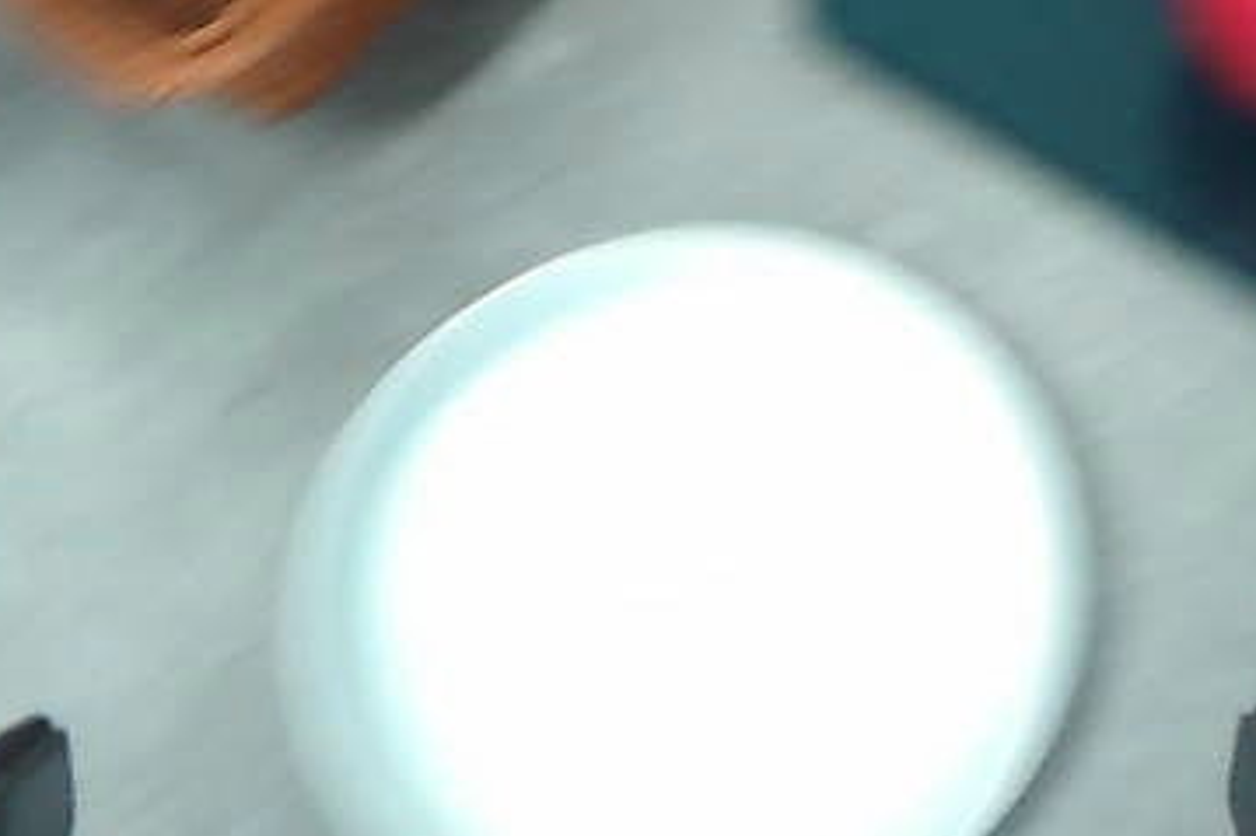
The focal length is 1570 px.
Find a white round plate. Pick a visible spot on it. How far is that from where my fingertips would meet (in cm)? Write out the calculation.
Where the fingertips would meet: pixel (663, 762), depth ≈ 12.3 cm
White round plate: pixel (687, 596), depth ≈ 38.4 cm
Forward = object depth - fingertip depth = 38.4 - 12.3 = 26.1 cm
Right of the fingertips ≈ 0.8 cm
Down from the fingertips ≈ 2.2 cm
Straight-line distance = √(forward² + right² + down²) = √(26.1² + 0.8² + 2.2²) = 26.2 cm
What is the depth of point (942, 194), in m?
0.422
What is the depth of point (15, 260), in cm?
48.1
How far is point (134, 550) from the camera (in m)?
0.428
